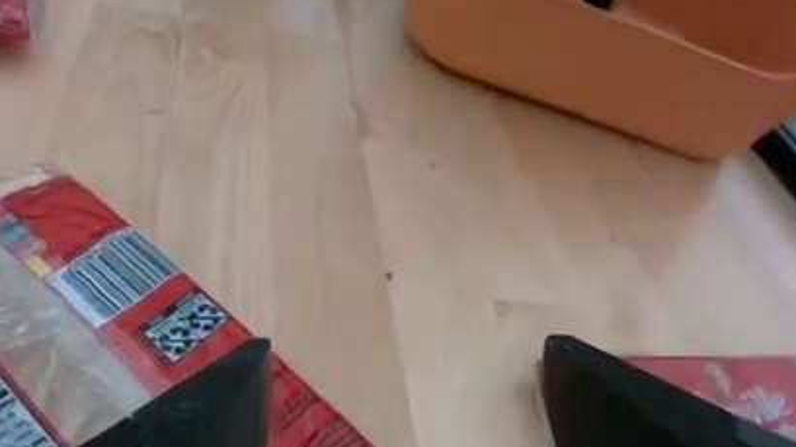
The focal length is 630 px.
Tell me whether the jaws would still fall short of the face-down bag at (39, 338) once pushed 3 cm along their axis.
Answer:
Yep.
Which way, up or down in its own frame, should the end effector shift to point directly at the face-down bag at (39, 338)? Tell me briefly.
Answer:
Move the gripper down.
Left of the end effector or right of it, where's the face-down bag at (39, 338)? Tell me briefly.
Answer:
Hmm, left.
